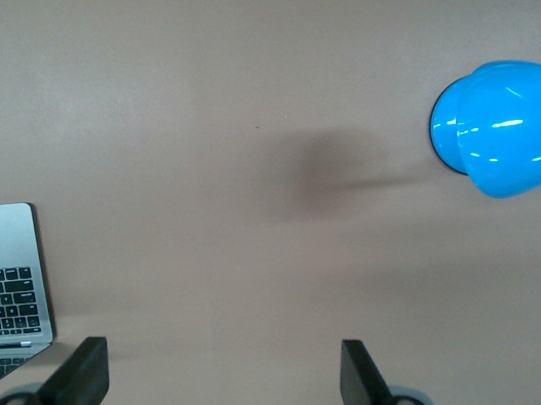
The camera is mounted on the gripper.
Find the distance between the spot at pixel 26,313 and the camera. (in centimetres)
55.8cm.
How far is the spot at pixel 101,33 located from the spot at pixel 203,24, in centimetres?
13.8cm.
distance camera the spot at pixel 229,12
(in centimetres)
52.5cm.
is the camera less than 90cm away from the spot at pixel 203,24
Yes.
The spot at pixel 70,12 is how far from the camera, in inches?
20.2in.
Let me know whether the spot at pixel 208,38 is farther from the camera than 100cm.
No.
